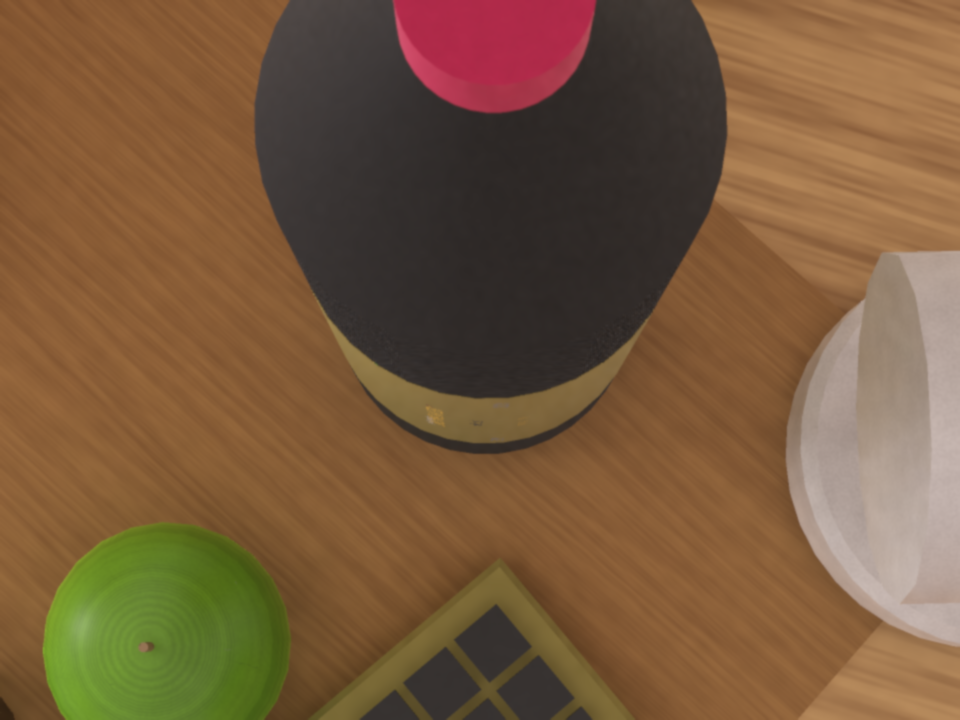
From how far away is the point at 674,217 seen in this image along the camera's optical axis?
356 millimetres

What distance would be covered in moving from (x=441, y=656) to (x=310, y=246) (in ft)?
0.77

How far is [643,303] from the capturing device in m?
0.38

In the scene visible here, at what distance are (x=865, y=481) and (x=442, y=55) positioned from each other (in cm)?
26.6

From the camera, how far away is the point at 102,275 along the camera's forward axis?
600mm

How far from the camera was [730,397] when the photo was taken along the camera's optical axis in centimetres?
59.6

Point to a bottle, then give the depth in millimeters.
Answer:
[489,194], 326 millimeters

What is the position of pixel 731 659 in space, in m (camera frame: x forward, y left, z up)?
(0.586, -0.074, -0.088)

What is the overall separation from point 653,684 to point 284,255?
6.67 inches

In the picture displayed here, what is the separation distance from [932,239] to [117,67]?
254 mm

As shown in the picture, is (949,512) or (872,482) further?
(872,482)

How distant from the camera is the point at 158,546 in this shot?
53.8 centimetres

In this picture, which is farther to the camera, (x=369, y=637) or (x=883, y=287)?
(x=369, y=637)

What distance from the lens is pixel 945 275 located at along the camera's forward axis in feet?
1.53

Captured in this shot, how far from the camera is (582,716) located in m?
0.57

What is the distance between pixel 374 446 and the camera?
593 mm

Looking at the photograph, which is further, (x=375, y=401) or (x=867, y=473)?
(x=375, y=401)

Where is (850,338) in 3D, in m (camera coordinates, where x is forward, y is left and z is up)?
(0.563, -0.105, 0.006)
